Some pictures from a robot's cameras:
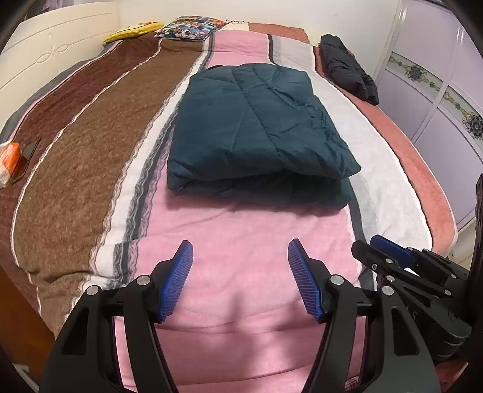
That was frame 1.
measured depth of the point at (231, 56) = 0.794 metres
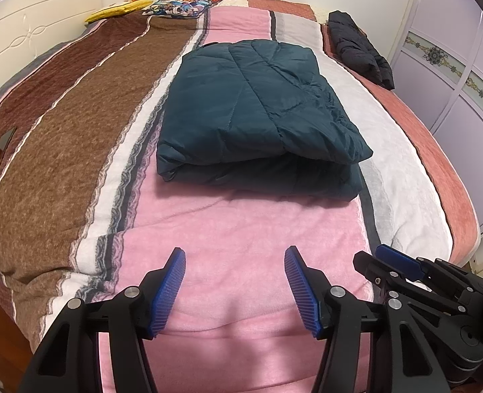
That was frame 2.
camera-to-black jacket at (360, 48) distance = 0.777 metres
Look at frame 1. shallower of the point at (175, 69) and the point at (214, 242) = the point at (214, 242)
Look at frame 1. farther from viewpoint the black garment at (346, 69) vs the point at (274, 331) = the black garment at (346, 69)
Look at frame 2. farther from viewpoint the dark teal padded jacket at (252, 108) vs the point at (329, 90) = the point at (329, 90)
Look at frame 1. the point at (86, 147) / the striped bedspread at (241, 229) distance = 0.352 metres
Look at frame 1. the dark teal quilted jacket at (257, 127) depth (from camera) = 0.216 metres
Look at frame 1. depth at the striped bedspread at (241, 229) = 0.247 metres
